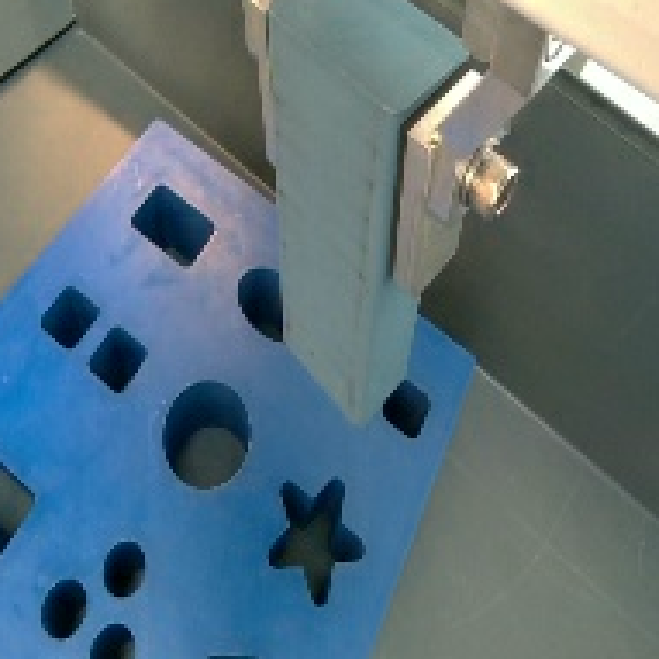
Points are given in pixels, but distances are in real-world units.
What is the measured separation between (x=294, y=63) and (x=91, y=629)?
0.20 meters

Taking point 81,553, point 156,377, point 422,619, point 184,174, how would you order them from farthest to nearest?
point 184,174, point 422,619, point 156,377, point 81,553

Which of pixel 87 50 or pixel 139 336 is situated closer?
pixel 139 336

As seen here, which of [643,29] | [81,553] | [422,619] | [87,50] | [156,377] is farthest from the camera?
[87,50]

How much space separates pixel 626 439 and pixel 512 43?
0.30 m

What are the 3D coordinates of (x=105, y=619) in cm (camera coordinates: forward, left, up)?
(23.6, 9.7, -9.4)

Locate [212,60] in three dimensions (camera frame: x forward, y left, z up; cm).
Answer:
(37.6, 8.3, 14.4)

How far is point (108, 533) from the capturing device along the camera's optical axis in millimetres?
249

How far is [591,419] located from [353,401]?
22.5 centimetres

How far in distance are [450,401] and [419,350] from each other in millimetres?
28

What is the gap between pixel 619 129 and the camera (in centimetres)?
26.3

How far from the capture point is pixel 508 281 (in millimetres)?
331

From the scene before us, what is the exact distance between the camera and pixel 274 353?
11.55 inches

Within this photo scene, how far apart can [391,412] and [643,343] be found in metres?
0.15

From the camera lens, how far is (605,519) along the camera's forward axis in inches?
13.40

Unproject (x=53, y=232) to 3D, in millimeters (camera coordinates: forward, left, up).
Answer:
(358, 185, 49)

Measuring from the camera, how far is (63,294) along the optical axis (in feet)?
0.95

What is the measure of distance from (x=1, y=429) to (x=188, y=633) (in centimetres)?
11.6

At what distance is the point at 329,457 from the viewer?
27.7cm

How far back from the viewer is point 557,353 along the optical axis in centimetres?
33.4

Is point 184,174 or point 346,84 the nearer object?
point 346,84

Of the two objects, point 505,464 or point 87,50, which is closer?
point 505,464

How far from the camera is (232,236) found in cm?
31.7
